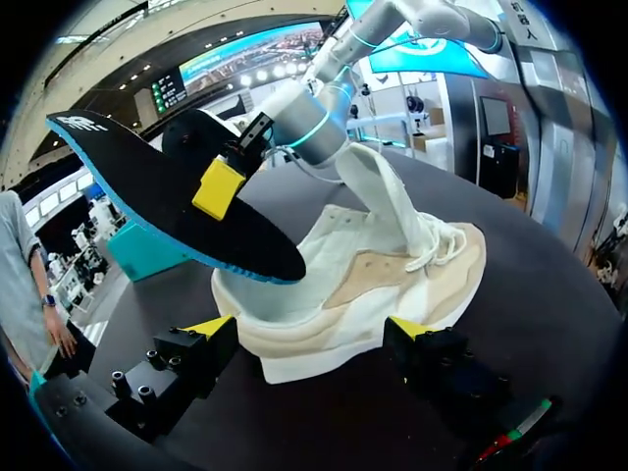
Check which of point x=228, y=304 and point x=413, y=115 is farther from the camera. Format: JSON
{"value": "point x=413, y=115"}
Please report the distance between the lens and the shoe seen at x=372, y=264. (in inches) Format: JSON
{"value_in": 5.0}
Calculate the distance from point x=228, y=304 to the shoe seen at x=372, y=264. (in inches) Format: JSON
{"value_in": 4.0}
